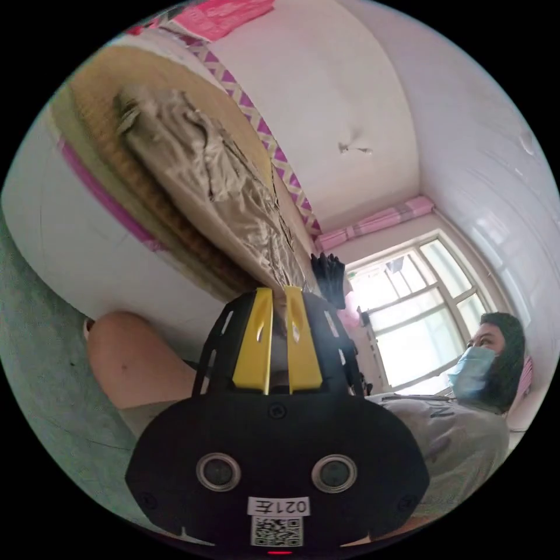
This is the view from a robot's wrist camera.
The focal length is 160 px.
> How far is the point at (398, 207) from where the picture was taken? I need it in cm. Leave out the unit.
288.3
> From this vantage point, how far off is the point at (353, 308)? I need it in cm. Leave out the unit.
222.2
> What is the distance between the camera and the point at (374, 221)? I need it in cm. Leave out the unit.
309.0
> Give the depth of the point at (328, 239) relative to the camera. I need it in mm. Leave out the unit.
3467
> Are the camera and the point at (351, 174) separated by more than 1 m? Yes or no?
Yes.
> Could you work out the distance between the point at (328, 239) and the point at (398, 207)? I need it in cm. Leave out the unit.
185.1
